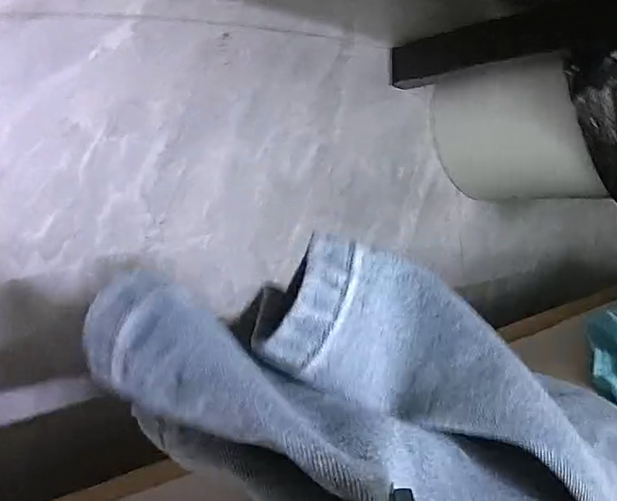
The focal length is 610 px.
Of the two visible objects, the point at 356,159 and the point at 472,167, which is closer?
the point at 356,159

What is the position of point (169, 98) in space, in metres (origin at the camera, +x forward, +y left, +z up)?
(0.506, 0.119, 0.132)

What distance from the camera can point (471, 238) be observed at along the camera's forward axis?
0.782 meters

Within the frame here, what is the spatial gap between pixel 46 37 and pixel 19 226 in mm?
150

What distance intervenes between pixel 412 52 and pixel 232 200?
28.2 cm

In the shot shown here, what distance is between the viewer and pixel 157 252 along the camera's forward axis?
0.496m

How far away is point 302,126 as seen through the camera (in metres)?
0.601

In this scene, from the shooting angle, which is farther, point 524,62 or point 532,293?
point 532,293

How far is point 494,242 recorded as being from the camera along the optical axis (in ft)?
2.700

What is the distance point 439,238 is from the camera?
74.0 centimetres

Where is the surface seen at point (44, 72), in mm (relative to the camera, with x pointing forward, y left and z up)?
(432, 205, 144)

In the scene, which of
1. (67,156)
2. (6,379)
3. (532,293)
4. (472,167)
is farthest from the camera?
(532,293)

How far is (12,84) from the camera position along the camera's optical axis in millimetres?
416

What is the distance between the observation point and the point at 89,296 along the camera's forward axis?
455mm

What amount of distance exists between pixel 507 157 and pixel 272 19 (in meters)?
0.305

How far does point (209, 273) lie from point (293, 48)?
0.243 m

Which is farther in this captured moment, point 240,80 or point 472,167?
point 472,167

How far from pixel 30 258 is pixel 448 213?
19.96 inches

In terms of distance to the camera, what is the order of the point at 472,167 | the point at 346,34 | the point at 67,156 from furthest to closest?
the point at 472,167
the point at 346,34
the point at 67,156

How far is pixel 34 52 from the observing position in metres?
0.426

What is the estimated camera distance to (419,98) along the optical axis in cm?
72.1

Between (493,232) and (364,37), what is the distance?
1.083 ft

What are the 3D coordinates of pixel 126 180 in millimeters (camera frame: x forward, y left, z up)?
(480, 147, 60)
